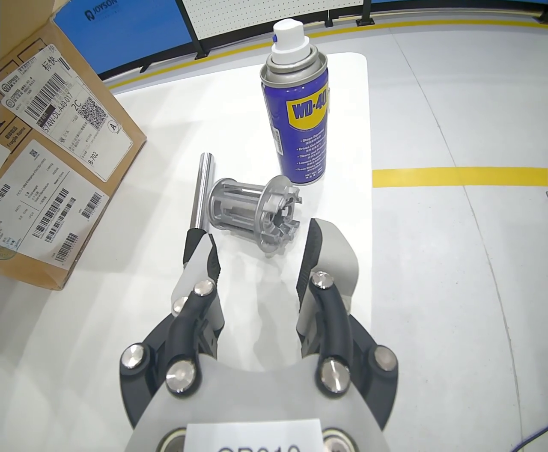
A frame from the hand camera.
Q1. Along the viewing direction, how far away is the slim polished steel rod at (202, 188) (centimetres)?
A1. I'd say 21 cm.

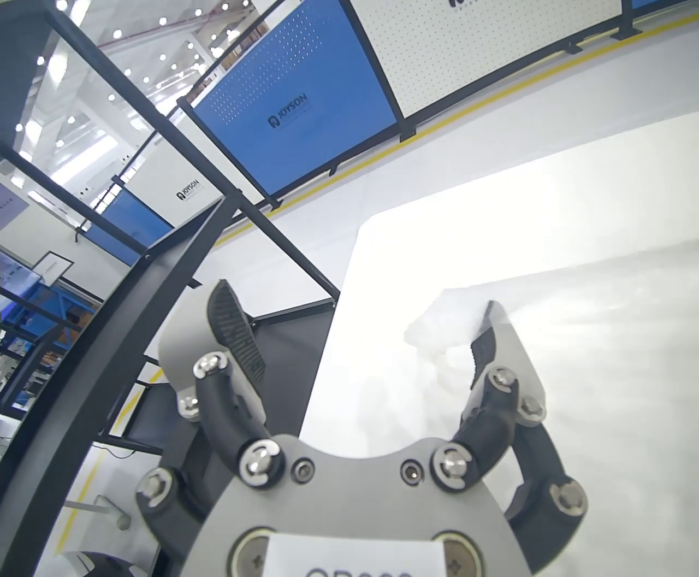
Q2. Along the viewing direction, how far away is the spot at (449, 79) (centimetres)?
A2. I'd say 175 cm.

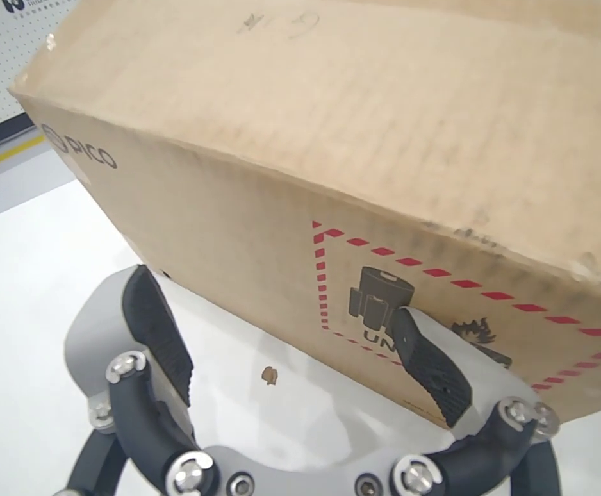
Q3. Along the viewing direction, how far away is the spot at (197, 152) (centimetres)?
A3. I'd say 11 cm.

